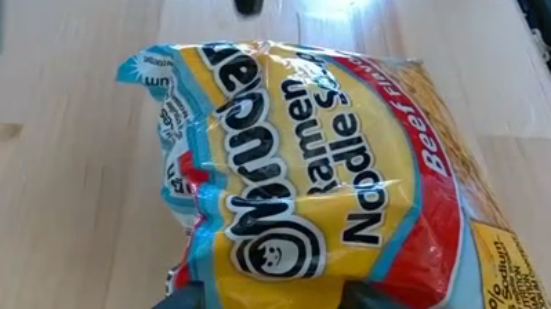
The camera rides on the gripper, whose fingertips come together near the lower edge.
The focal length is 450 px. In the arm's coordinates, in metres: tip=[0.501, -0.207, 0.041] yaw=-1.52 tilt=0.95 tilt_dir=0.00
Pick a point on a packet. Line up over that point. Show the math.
Packet: at (379, 203)
Spot straight below the gripper: (271, 298)
Error right in the image: about 0.024 m
Error up in the image: about 0.016 m
Image right, in the arm's axes = (cos(yaw), sin(yaw)) = (cos(-1.52), sin(-1.52)) = (0.051, -0.999)
Image up, in the arm's axes = (-sin(yaw), cos(yaw)) = (0.999, 0.051)
Move = error right * image right + error up * image up = 0.024 * (0.051, -0.999) + 0.016 * (0.999, 0.051) = (0.017, -0.023) m
Goal = tip + move = (0.501, -0.207) + (0.017, -0.023) = (0.518, -0.230) m
Length of the move = sqrt(0.017^2 + (-0.023)^2) = 0.029 m
Lined up before the move (within 0.02 m)? 0.029 >= 0.02, so no
